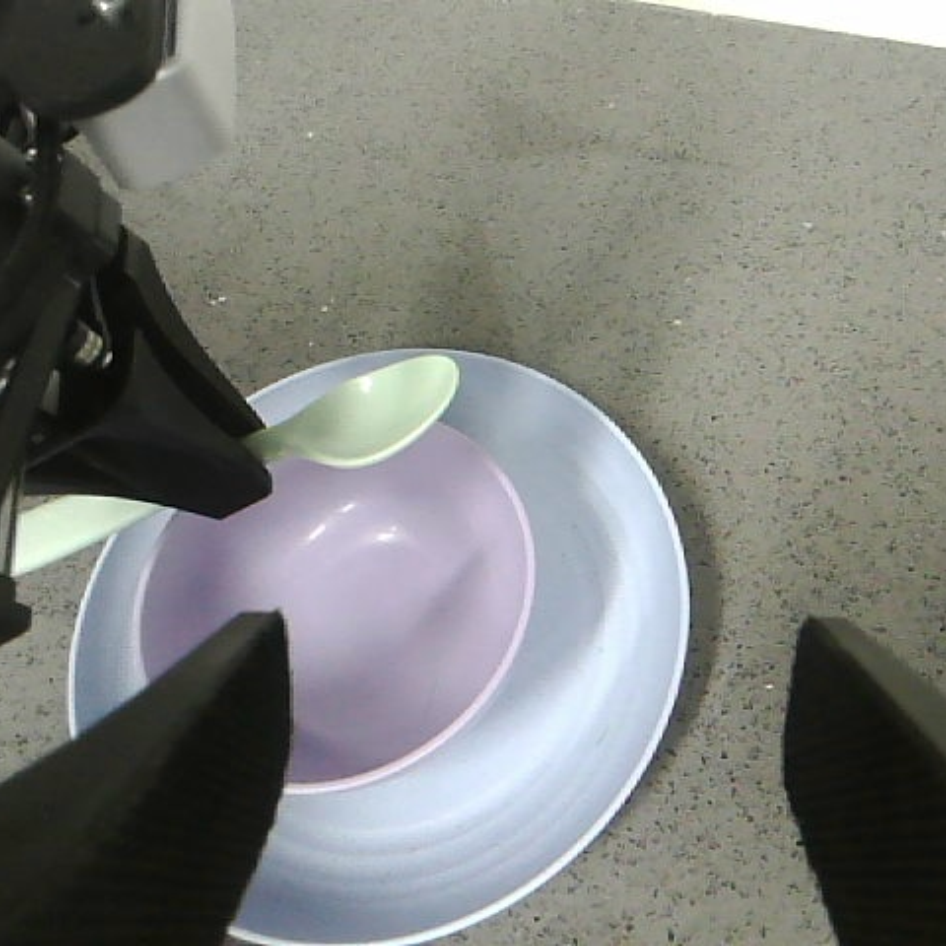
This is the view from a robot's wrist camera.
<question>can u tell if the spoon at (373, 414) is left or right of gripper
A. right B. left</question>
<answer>B</answer>
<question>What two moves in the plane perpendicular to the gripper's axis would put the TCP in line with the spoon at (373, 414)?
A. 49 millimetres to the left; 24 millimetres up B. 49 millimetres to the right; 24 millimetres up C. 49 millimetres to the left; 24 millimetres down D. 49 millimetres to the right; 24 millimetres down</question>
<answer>C</answer>
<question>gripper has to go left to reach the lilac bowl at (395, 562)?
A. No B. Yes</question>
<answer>B</answer>
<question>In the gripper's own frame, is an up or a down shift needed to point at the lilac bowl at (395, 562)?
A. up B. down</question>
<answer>B</answer>
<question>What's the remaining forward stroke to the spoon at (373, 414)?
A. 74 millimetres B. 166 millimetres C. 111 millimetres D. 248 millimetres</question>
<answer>B</answer>
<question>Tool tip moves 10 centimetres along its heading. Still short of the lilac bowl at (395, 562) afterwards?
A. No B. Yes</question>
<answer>B</answer>
